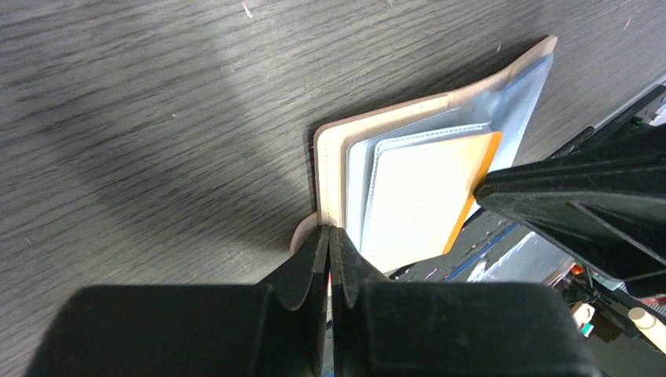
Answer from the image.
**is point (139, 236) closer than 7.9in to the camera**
Yes.

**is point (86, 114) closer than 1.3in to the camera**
No.

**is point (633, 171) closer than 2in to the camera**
No.

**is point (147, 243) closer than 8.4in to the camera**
Yes.

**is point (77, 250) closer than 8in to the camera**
Yes.

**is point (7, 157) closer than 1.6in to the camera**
No.

